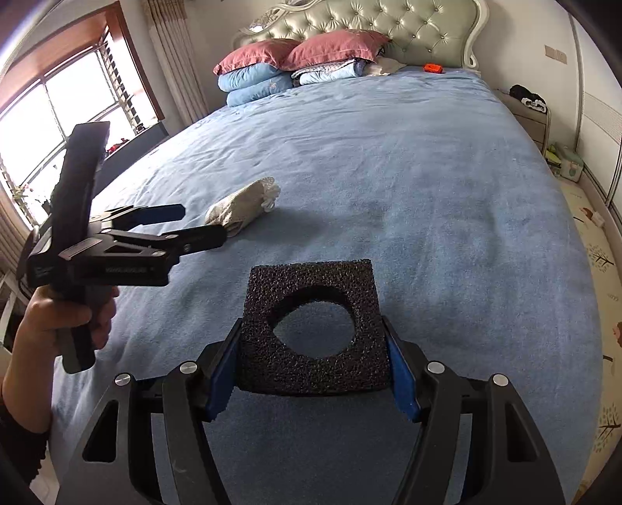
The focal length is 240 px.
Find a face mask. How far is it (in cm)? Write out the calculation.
Position in the image: (245, 206)
Edges: (233, 192), (253, 221)
Span in the image = sqrt((253 - 233)**2 + (221 - 192)**2) = 35 px
Actual span ~ 3.3 cm
Depth = focal length * actual span / span in the image = 240 * 3.3 / 35 = 22.6 cm
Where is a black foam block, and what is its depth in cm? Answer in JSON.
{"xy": [315, 330], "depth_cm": 13.6}
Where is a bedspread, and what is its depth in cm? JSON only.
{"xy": [427, 175], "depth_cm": 21.8}
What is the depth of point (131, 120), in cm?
180.7
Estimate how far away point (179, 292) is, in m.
0.187
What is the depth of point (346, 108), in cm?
46.8
